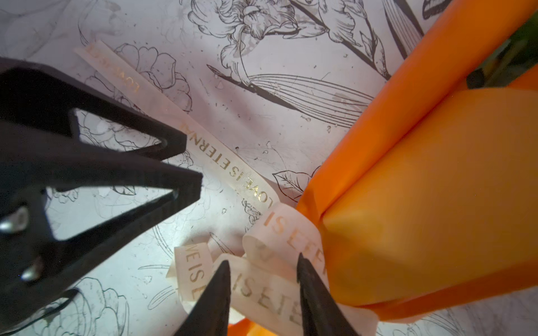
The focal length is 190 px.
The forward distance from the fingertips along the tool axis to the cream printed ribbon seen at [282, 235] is 0.5 inches.
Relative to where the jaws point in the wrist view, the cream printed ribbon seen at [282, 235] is 0.4 inches up.
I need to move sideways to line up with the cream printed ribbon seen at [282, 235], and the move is 0.4 inches to the right.
